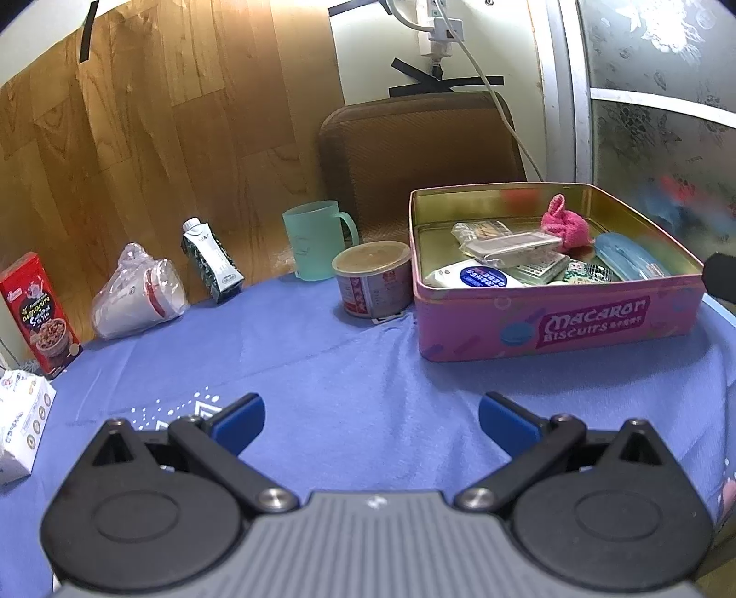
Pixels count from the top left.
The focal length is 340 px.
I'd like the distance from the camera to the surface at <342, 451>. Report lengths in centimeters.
I'd say 21.7 cm.

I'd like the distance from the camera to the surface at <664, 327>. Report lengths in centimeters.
I'd say 23.3 cm.

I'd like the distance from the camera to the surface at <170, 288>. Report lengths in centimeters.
I'd say 42.2 cm.

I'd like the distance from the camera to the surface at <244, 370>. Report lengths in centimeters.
I'd say 30.8 cm.

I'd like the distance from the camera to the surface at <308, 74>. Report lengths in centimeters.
I'd say 41.4 cm.

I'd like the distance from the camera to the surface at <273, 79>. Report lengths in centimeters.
I'd say 40.2 cm.

